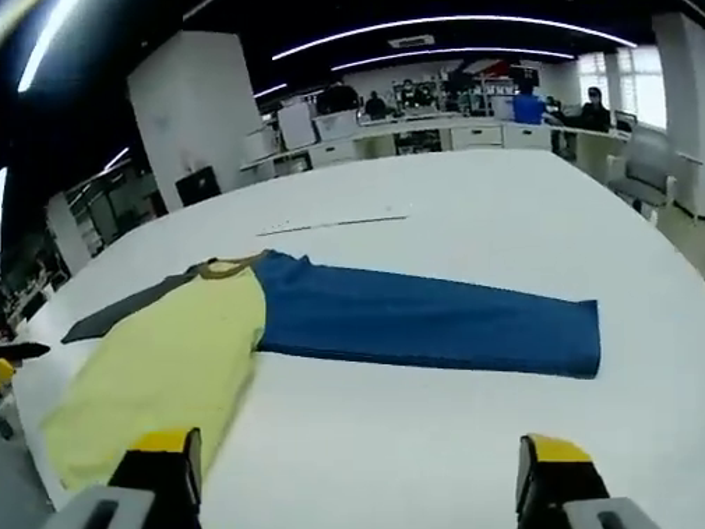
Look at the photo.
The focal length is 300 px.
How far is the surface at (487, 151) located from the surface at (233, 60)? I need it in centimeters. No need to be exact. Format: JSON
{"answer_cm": 338}
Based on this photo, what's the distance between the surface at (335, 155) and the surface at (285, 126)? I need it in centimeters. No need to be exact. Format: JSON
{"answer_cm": 54}
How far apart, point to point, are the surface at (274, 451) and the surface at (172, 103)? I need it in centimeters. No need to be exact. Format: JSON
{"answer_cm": 333}
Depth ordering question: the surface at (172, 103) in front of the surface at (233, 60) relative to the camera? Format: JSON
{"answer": true}
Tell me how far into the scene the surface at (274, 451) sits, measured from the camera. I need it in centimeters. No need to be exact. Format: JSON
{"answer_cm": 16}
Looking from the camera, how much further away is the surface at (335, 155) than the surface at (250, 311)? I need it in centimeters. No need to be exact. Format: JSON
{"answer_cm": 193}
